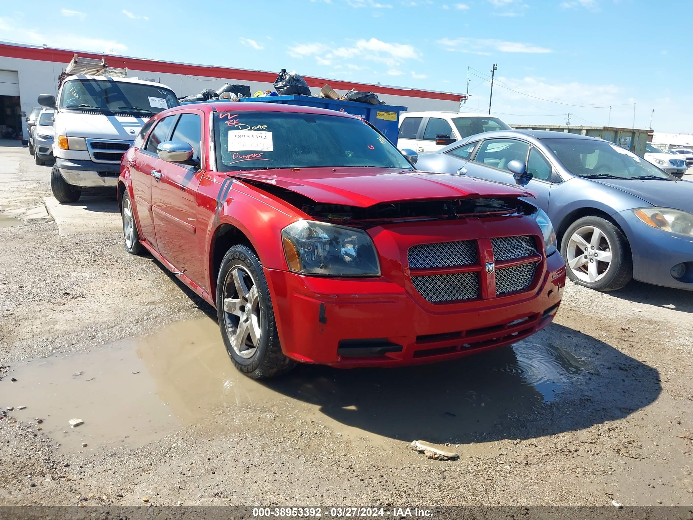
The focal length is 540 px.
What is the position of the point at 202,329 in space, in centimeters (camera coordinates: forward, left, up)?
(398, 106, -51)

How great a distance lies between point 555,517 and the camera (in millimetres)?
2139

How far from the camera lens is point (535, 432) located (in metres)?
2.73

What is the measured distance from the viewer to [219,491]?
225 cm

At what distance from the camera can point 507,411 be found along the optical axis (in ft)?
9.62

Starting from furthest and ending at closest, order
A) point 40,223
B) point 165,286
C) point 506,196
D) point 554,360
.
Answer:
point 40,223, point 165,286, point 554,360, point 506,196

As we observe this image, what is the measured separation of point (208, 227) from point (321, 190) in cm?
99

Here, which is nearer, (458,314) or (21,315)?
(458,314)

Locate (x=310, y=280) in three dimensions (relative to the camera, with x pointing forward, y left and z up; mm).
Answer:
(2609, 175, -96)

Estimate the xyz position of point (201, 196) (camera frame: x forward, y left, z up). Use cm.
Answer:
(360, 96, 42)

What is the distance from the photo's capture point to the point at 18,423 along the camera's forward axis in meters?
2.72

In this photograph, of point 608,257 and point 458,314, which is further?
point 608,257

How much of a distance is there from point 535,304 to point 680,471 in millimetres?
1031

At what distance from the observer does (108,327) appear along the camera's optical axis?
13.1ft

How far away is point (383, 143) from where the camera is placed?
4461 millimetres

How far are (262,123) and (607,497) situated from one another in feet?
10.3

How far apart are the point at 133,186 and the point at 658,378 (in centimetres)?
473

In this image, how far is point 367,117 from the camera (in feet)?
30.9

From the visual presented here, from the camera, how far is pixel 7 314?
4121 mm

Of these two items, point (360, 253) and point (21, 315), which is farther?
point (21, 315)

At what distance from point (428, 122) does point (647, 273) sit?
7.21 metres

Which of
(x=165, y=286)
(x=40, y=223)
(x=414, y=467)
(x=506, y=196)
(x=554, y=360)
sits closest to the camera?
(x=414, y=467)

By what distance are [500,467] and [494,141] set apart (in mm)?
4961
